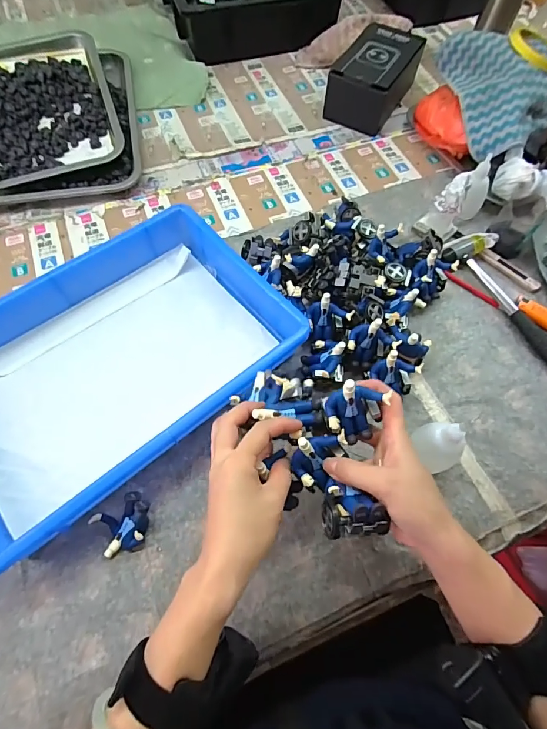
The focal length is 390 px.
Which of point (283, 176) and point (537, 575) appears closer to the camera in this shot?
point (283, 176)

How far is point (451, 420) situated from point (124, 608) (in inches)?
14.91

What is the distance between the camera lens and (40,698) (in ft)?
1.040

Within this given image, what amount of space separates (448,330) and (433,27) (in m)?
0.779

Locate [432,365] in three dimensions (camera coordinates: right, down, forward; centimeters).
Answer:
(19.0, 0.2, 46.6)

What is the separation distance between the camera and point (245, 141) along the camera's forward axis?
645mm

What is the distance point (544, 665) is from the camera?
0.878 feet

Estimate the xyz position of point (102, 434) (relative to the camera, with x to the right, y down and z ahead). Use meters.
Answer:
(-0.195, 0.080, 0.445)

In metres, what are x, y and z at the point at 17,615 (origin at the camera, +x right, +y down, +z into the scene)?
(-0.225, 0.221, 0.343)

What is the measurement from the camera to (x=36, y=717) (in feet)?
1.024

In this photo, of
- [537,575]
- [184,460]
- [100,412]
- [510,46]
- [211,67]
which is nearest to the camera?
[184,460]

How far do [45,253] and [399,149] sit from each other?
574 mm

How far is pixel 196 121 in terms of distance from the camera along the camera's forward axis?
66.7cm

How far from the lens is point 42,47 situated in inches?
26.62

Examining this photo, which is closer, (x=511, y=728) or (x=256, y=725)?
(x=511, y=728)

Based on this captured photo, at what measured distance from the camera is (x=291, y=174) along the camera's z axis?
61.7cm

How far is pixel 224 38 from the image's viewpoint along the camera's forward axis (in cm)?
71.0

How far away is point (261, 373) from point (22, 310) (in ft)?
0.940

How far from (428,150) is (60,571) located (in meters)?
0.767

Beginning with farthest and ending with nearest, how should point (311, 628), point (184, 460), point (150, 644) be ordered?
point (184, 460), point (311, 628), point (150, 644)

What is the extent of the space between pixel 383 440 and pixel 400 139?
575mm

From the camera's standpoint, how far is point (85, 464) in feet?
1.408

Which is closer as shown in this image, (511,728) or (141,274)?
(511,728)
